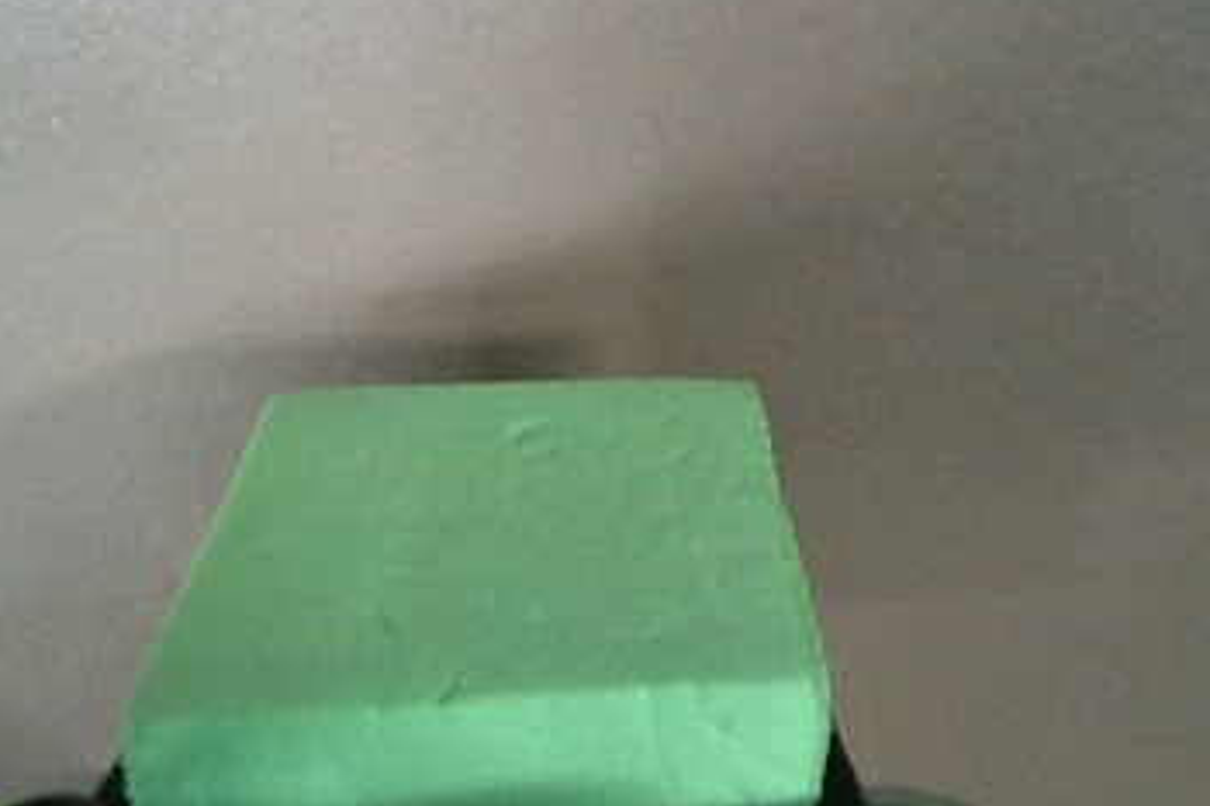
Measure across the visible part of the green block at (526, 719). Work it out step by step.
Real size ≈ 5.9 cm
Opposite edges: (129, 719), (827, 719)
Apparent size = 827 − 129 = 698 px
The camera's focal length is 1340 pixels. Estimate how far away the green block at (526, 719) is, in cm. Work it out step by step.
Depth = focal length × real size / apparent size = 1340 × 5.9 / 698 = 11.3 cm
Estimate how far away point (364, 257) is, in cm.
19.7
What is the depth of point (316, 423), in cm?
15.7
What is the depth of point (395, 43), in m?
0.187
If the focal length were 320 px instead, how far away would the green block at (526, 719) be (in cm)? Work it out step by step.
Depth = focal length × real size / apparent size = 320 × 5.9 / 698 = 2.7 cm
